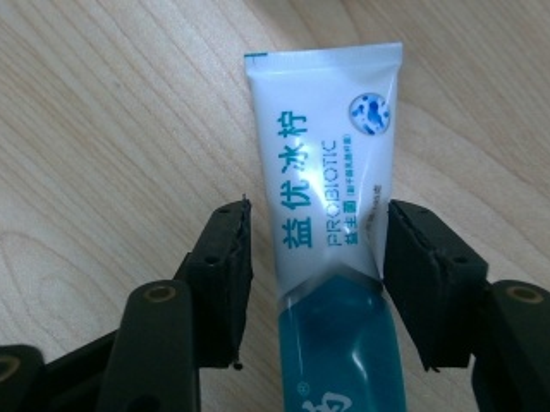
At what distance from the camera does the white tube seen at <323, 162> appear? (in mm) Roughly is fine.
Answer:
Estimated at 106 millimetres.
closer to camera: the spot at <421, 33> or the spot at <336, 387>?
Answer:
The spot at <336, 387> is in front.
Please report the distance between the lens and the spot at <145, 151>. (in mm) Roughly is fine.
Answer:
Roughly 120 millimetres from the viewpoint.
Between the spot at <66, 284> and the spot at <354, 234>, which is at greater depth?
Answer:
The more distant is the spot at <66, 284>.
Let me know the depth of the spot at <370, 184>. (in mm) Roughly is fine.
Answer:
The camera is 96 millimetres from the spot at <370, 184>.
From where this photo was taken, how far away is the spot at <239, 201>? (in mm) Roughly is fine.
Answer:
Around 111 millimetres.
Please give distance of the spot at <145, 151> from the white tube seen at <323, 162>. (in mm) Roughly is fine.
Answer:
Estimated: 57 millimetres.
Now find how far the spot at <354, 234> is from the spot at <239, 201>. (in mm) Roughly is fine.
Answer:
It's about 38 millimetres.
